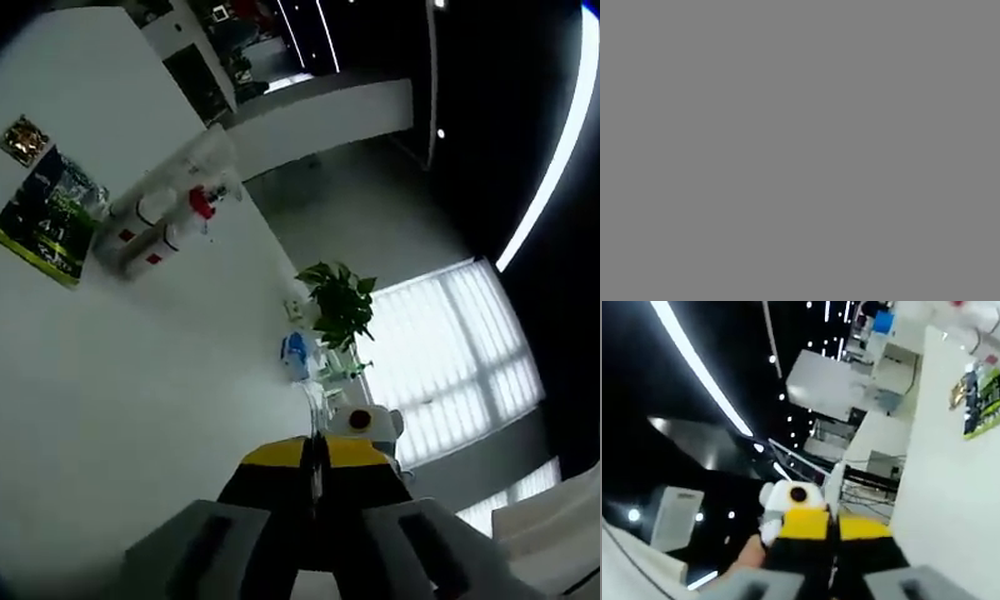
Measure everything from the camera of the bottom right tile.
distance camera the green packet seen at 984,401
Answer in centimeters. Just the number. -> 24.8
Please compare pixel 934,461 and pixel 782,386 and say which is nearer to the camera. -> pixel 934,461
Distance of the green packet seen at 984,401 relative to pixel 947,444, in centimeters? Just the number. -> 12.7
